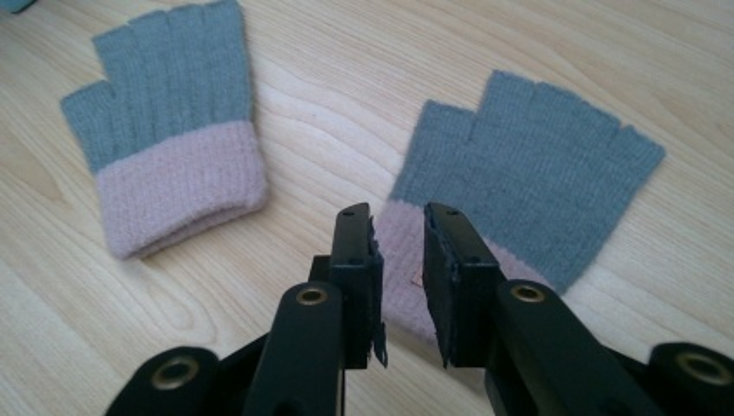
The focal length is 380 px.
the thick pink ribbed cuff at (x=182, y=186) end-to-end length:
8.3 cm
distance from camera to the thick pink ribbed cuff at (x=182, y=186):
19.1 cm
